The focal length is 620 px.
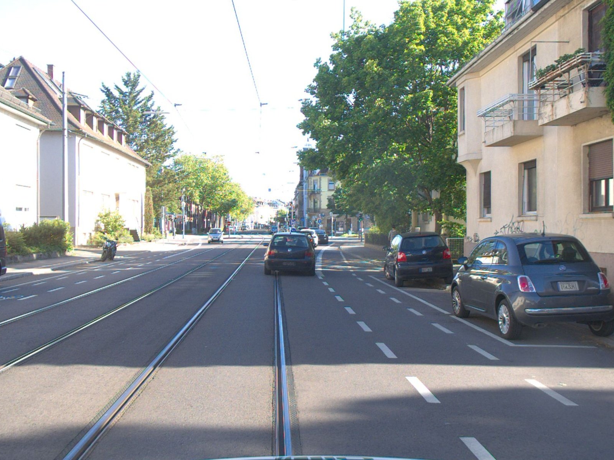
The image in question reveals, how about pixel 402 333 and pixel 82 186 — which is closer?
pixel 402 333

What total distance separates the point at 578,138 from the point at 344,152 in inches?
509

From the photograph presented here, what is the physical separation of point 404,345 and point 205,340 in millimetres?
2725

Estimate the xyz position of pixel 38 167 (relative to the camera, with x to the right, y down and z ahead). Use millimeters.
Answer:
(-14889, -3300, 33997)

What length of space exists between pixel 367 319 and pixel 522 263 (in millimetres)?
2839

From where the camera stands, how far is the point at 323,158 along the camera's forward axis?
29196 millimetres

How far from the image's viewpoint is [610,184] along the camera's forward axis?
14.1 meters

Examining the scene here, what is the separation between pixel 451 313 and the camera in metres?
12.0

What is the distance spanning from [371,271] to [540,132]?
28.2 ft

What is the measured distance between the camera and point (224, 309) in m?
11.7

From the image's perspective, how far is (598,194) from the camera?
14815mm

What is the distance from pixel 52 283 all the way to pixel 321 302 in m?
9.40

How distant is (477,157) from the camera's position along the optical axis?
22.0 meters

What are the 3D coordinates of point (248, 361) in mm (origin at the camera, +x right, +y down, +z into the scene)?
(-679, 1463, 7226)

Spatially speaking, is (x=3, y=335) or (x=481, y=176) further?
(x=481, y=176)

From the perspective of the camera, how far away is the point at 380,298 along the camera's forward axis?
14.2 meters

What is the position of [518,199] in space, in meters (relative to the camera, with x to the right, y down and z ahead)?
(6.33, -0.87, 18.75)

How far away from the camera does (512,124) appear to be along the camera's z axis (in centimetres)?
1689

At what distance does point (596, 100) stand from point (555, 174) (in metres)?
3.61

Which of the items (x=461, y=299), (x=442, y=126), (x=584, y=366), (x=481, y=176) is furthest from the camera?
(x=442, y=126)

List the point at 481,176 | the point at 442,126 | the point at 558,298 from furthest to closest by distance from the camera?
the point at 442,126 → the point at 481,176 → the point at 558,298

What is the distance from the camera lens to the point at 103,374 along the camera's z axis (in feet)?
21.6

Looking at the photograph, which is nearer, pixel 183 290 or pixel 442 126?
pixel 183 290
